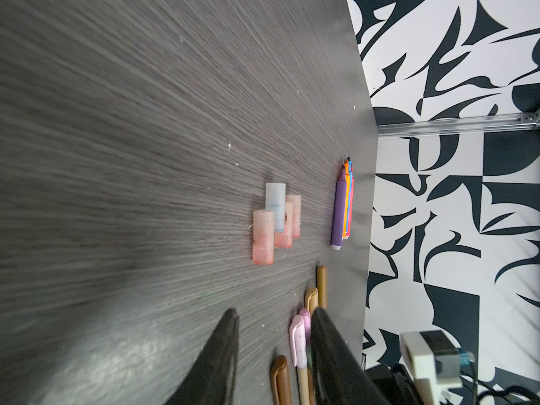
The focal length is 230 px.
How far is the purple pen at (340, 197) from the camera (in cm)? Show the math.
True size ~ 12.0 cm
Endpoints: (336, 249), (343, 167)
Size in the image = sqrt((343 - 336)**2 + (249 - 167)**2) = 82 px
Distance from the camera = focal length * true size / size in the image = 230 * 12.0 / 82 = 33.7 cm
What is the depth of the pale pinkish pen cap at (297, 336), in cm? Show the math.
True size ~ 5.5 cm
Endpoints: (296, 315), (299, 368)
Size in the image = sqrt((299 - 296)**2 + (368 - 315)**2) = 53 px
Distance from the camera = focal length * true size / size in the image = 230 * 5.5 / 53 = 23.9 cm
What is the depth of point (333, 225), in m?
0.350
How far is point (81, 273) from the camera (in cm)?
8.0
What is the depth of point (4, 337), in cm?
6.6
